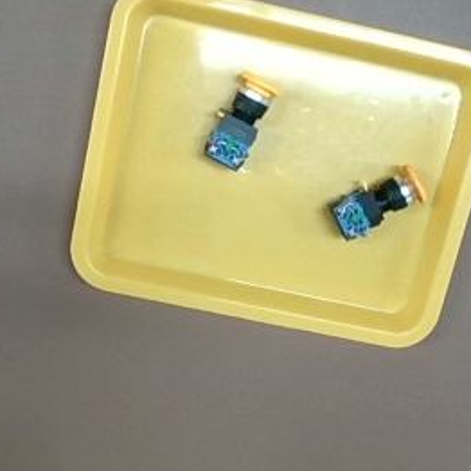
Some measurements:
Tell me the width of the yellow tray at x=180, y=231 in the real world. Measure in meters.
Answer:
Best guess: 0.34 meters.
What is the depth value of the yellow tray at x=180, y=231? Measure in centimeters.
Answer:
63 centimeters.
